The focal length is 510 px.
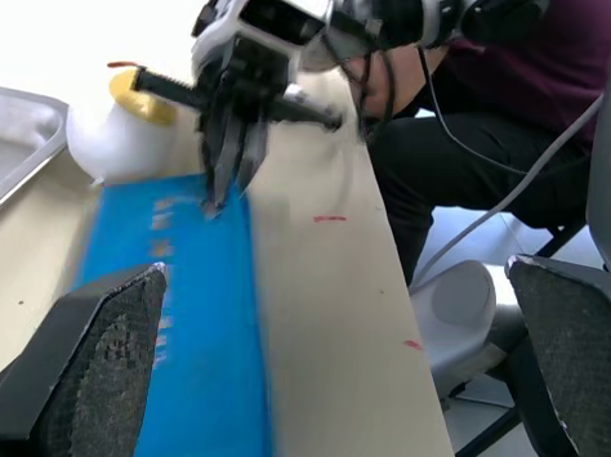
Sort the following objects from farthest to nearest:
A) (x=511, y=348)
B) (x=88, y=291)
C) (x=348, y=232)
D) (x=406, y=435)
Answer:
(x=511, y=348), (x=348, y=232), (x=406, y=435), (x=88, y=291)

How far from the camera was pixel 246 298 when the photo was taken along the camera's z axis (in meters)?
0.227

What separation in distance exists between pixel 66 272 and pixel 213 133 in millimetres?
105

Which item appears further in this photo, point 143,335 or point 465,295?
point 465,295

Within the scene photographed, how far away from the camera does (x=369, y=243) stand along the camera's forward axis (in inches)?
11.82

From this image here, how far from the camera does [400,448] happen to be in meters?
0.206

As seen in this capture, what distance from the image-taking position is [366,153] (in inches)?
14.82

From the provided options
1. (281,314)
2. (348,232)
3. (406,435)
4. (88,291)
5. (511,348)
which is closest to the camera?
(88,291)

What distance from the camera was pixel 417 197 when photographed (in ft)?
2.779

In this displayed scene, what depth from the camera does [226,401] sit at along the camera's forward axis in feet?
0.621

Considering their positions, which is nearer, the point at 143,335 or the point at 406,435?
the point at 143,335

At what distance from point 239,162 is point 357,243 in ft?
0.276

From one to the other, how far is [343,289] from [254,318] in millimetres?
66

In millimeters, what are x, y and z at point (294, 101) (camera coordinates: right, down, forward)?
(-7, -73, 292)

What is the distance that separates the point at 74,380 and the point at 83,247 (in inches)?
8.84

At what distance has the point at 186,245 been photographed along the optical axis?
250 mm

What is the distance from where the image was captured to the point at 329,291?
0.879 ft

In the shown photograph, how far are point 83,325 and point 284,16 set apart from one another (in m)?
0.218

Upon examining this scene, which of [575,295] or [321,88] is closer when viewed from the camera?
[575,295]

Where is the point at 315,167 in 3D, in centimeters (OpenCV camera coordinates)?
(0.6, -4.2, 35.5)

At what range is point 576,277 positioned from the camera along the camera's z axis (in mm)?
82

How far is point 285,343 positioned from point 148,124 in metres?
0.157

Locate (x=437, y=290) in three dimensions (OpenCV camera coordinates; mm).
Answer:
(117, 55, 456)
